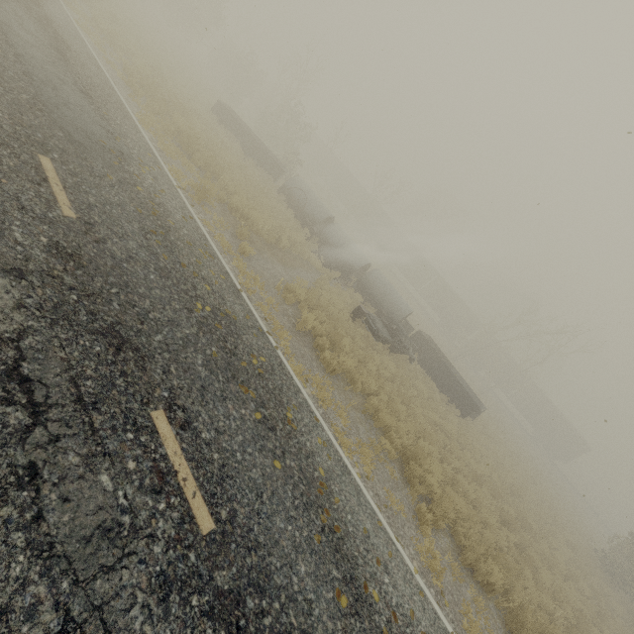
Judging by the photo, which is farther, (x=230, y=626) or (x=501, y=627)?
(x=501, y=627)

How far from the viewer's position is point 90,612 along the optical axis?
2.42 metres

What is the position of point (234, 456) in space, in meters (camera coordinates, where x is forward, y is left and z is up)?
(4.37, 1.14, -1.92)

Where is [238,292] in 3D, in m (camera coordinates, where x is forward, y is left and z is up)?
(7.78, 1.93, 0.60)

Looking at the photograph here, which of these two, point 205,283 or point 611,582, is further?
point 611,582

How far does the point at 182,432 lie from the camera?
4.00m

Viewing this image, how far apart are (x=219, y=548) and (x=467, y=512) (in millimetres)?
8339

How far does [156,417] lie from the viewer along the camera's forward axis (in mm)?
3854

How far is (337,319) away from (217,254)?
5227 millimetres

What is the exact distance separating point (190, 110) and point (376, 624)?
2030 centimetres

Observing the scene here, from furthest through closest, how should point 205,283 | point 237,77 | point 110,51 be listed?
point 237,77, point 110,51, point 205,283

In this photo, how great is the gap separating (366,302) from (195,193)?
1135cm

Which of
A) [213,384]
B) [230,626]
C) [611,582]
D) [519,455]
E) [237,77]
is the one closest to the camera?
[230,626]

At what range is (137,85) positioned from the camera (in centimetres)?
1230

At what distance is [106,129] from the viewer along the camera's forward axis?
7988 millimetres

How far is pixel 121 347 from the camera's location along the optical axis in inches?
163

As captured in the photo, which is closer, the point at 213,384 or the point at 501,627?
the point at 213,384

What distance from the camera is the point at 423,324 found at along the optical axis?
34.8 m

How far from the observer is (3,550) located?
7.55 feet

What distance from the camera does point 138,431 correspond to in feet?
11.8

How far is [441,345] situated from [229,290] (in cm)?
3293

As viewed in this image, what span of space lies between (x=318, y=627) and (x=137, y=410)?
3.29 metres
